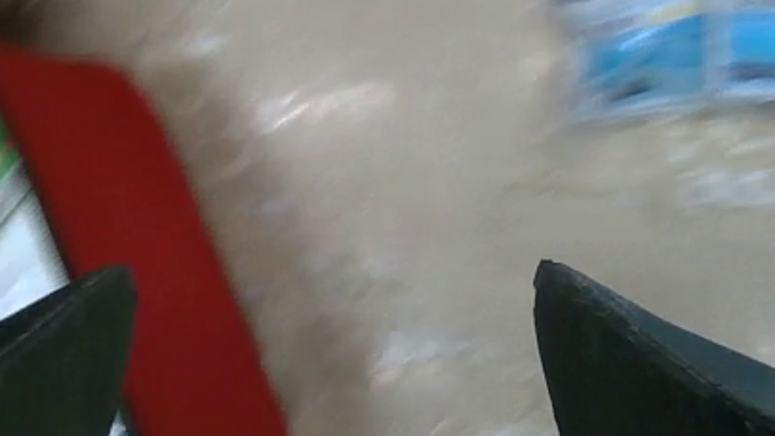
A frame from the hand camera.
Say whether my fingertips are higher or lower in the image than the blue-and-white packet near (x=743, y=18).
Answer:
lower
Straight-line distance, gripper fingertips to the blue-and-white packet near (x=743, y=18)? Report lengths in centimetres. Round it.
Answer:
15
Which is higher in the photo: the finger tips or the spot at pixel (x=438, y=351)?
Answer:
the finger tips
